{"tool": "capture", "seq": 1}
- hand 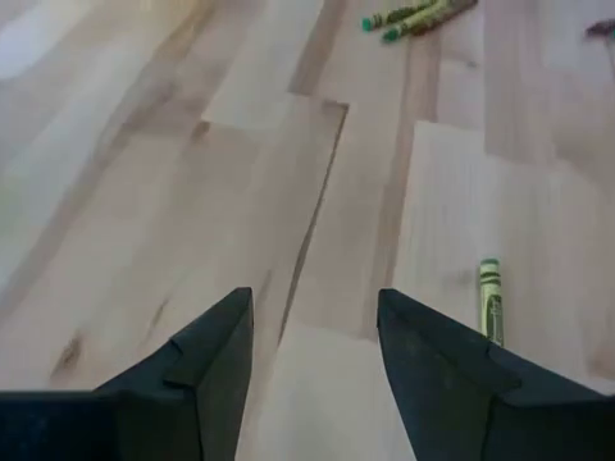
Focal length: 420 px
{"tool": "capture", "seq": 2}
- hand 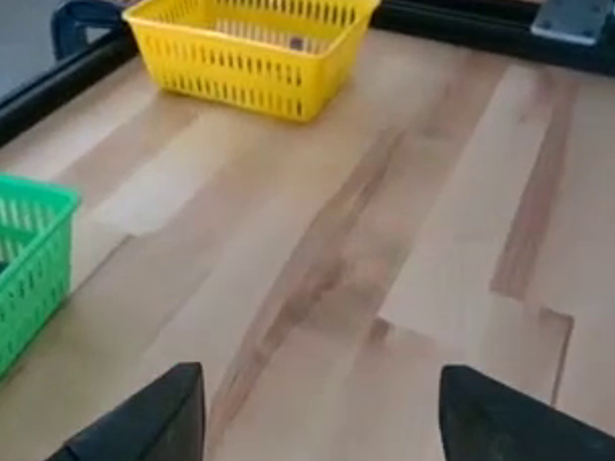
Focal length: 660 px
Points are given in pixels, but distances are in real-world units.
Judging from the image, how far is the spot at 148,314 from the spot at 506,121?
About 0.287 meters.
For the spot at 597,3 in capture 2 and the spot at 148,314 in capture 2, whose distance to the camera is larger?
The spot at 597,3 in capture 2.
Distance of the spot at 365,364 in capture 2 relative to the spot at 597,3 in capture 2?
About 0.431 meters.
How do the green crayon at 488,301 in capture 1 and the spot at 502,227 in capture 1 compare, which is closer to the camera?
The green crayon at 488,301 in capture 1.
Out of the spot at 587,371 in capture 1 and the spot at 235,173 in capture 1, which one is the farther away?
The spot at 235,173 in capture 1.
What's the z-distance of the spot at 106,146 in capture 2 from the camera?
About 0.428 meters.
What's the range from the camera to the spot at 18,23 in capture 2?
About 2.568 meters.
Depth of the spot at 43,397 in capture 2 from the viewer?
About 0.275 meters.
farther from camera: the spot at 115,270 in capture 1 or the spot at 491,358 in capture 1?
The spot at 115,270 in capture 1.
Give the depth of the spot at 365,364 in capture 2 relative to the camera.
About 0.298 meters.
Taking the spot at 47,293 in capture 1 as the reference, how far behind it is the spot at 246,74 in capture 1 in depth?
About 0.103 meters.
